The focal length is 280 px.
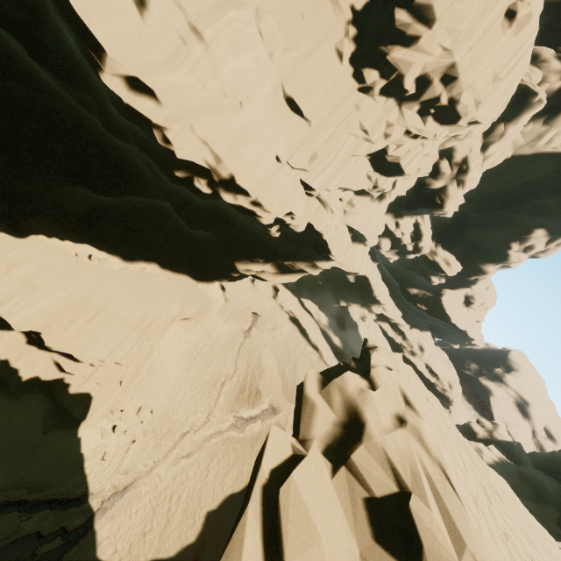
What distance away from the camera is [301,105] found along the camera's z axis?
39.4ft

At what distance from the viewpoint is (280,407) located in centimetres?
2619

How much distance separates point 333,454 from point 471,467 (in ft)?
11.8

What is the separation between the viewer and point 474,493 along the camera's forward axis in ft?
17.6

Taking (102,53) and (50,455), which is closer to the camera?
(102,53)

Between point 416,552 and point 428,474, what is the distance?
1.32 m

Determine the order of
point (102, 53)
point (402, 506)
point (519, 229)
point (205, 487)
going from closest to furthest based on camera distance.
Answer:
point (402, 506)
point (102, 53)
point (205, 487)
point (519, 229)

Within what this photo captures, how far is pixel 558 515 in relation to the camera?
24609 millimetres

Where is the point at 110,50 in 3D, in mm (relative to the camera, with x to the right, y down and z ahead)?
(-3141, -4239, 5168)

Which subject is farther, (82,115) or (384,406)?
(82,115)

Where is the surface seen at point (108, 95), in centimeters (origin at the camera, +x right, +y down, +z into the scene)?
(-414, -445, 674)

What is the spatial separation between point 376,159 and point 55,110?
52.5ft

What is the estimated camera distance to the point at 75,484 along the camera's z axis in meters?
15.1

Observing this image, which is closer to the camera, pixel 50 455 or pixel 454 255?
pixel 50 455

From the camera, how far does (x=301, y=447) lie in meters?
5.19

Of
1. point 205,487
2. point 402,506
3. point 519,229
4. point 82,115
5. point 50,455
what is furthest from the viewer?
point 519,229

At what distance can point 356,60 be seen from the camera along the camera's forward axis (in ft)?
44.0

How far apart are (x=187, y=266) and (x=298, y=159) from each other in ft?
57.8

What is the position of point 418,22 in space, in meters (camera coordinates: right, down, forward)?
(6.15, -11.50, 12.50)

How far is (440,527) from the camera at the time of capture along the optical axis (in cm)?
441

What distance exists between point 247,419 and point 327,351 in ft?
48.5

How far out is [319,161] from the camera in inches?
522

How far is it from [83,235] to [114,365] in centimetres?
927
